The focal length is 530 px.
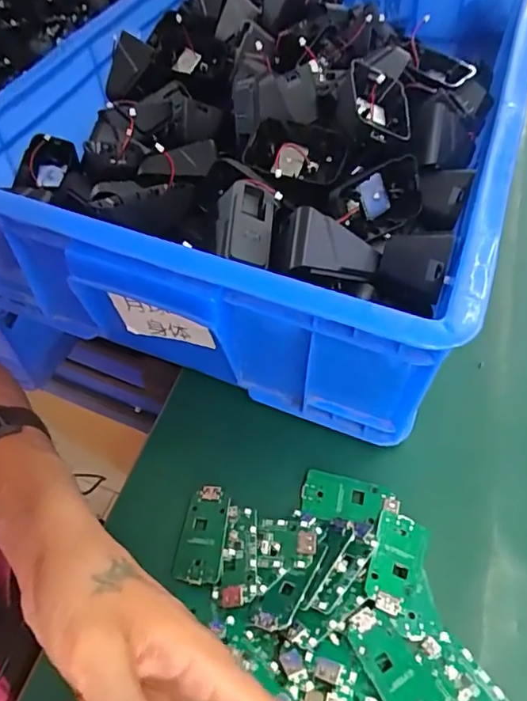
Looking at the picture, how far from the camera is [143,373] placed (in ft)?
2.106

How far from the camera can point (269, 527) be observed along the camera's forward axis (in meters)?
0.355

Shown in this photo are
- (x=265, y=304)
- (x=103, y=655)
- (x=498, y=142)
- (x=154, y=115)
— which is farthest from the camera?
(x=154, y=115)

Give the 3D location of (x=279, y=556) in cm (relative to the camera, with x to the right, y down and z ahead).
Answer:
(1.0, 13.2, 34.3)

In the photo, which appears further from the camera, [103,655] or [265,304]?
[265,304]

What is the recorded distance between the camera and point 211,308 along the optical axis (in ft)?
1.065

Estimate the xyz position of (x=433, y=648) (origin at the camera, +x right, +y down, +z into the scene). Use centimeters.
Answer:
(9.8, 17.4, 32.0)

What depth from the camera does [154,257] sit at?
313 millimetres

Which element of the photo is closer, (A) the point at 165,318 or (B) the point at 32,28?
(A) the point at 165,318

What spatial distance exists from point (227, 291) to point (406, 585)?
8.21 inches

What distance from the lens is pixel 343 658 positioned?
30.4 centimetres

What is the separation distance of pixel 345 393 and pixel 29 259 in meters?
0.259

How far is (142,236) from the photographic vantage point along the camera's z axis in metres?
0.321

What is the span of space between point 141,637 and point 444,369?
0.301m

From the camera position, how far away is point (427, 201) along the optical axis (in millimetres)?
390

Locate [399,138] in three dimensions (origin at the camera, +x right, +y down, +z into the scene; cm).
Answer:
(9.0, -14.1, 36.0)

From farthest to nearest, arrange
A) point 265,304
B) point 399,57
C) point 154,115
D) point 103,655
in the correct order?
point 154,115 → point 399,57 → point 265,304 → point 103,655

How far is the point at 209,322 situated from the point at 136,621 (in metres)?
0.174

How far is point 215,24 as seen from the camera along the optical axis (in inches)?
21.47

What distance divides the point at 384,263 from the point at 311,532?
17.9 centimetres

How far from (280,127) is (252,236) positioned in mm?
99

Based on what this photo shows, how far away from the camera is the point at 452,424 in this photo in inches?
17.07

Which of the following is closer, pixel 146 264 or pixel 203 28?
pixel 146 264
